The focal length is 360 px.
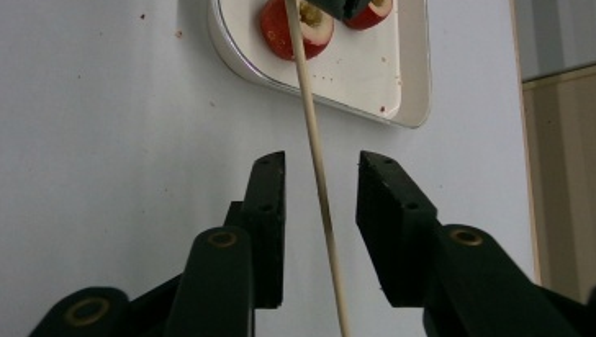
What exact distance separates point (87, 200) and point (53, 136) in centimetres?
2.1

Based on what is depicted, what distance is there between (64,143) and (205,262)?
71 mm

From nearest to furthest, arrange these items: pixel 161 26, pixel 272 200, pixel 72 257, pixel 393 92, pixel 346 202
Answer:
1. pixel 272 200
2. pixel 72 257
3. pixel 161 26
4. pixel 346 202
5. pixel 393 92

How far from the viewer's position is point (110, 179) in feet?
0.361

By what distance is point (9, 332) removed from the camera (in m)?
0.090

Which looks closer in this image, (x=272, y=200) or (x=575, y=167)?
(x=272, y=200)

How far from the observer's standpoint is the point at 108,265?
4.23 inches

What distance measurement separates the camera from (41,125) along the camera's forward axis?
0.099m

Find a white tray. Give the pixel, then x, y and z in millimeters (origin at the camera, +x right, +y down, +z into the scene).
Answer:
(413, 67), at (73, -64, 224)

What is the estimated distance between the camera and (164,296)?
0.208 ft

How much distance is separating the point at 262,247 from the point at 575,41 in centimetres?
163.1

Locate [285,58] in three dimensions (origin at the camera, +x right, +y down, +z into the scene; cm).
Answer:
(-0.5, -4.8, 15.4)

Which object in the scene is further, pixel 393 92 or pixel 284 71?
pixel 393 92

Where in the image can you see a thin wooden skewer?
(318, 166)

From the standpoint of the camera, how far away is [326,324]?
6.60 inches

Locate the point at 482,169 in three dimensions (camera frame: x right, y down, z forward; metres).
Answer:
(0.159, 0.001, 0.309)

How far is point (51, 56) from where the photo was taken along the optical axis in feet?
0.334

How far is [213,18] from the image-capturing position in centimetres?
12.3
